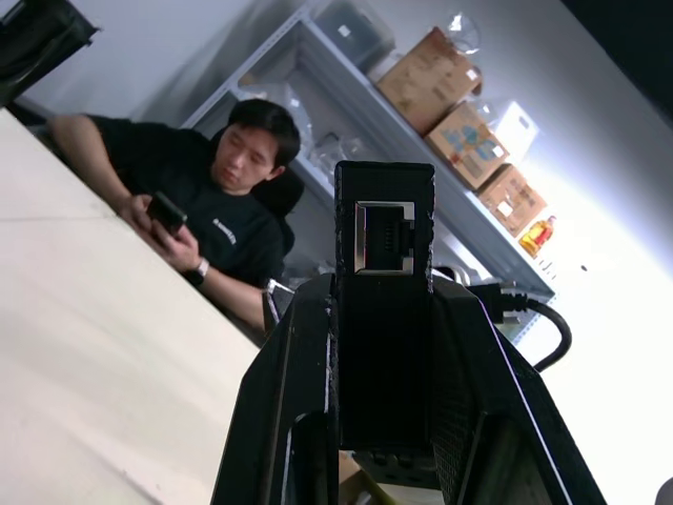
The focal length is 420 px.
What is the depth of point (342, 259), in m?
0.09
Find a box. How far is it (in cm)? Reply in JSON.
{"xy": [384, 315], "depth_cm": 8.4}
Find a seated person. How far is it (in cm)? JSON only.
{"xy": [220, 200], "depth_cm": 110.6}
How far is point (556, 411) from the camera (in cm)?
6.2
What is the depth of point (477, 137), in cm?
153.2
